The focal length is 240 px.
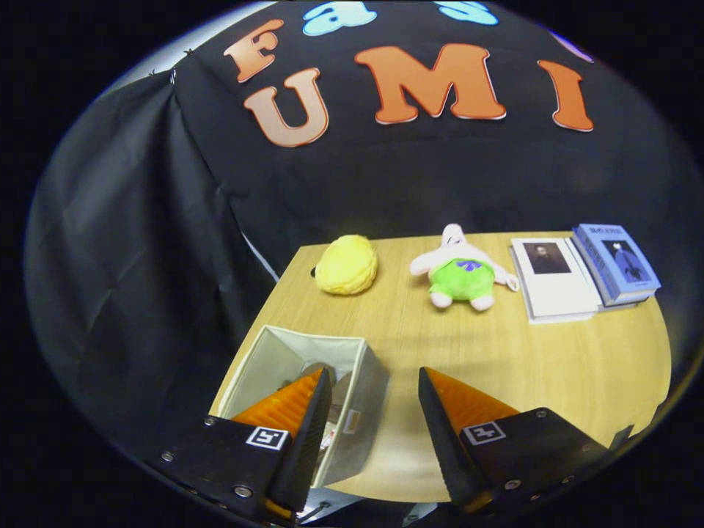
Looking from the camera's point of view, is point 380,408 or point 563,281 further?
point 563,281

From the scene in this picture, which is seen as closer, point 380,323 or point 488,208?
point 380,323

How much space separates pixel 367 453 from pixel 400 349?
24.8 centimetres

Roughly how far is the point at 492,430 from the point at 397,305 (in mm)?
494

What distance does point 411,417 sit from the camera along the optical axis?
321 millimetres

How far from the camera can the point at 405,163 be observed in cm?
64.5

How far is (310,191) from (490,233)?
2.078ft

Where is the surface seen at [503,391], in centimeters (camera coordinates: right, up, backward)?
(25.9, -25.3, -30.0)

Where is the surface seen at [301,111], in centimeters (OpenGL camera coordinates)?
(-17.1, 54.9, -59.7)

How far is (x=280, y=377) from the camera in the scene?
388 millimetres

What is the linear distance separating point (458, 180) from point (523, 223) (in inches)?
11.08

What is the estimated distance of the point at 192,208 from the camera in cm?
79.7

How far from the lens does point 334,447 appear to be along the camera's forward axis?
7.28 inches

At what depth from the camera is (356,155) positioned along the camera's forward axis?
67.4cm

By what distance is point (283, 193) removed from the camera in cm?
86.0

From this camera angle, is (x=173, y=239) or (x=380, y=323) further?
(x=173, y=239)

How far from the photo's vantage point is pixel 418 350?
0.434 meters
